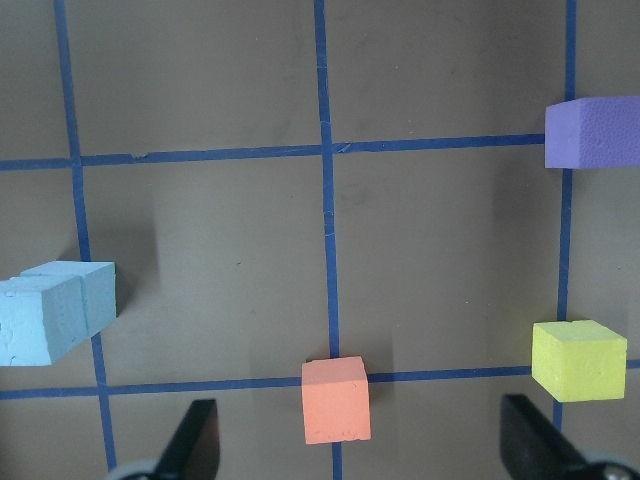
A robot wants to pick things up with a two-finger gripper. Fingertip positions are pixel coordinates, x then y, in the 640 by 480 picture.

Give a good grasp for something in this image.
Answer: [[293, 400], [377, 393]]

